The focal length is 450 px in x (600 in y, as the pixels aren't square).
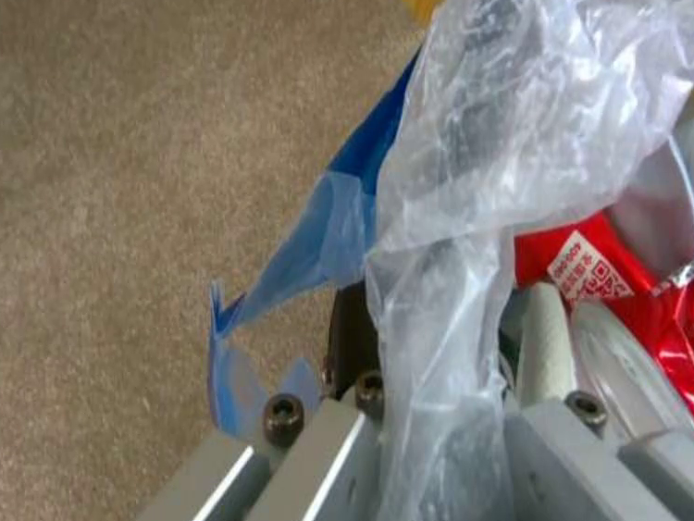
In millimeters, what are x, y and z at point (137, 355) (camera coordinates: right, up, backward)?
(-185, -63, -400)

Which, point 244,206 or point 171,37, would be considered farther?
point 171,37

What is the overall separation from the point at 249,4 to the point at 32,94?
0.239m

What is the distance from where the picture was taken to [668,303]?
16.7 centimetres

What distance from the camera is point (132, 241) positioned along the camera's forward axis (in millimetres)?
432

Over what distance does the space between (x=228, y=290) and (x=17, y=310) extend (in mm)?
180

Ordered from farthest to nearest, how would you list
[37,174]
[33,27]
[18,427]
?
[33,27] → [37,174] → [18,427]

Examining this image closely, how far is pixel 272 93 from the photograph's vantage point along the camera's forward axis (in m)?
0.506

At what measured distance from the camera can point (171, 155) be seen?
465 mm

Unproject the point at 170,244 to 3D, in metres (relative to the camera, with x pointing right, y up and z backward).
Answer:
(-0.168, 0.011, -0.436)

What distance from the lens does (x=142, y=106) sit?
478 millimetres

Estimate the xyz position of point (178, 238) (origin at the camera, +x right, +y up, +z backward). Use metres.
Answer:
(-0.162, 0.016, -0.439)

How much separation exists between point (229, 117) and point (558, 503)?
1.527ft

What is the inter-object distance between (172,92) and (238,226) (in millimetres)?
140

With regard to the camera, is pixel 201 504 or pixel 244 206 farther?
pixel 244 206

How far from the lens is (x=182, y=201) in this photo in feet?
1.482

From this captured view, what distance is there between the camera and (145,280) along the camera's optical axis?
0.422 m

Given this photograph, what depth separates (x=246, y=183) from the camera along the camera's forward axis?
46.7cm

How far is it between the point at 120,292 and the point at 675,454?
0.429 metres

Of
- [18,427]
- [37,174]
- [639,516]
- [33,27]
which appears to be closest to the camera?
[639,516]

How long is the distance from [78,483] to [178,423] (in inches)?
3.23

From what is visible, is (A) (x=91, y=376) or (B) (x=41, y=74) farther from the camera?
(B) (x=41, y=74)

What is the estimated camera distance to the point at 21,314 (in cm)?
39.7
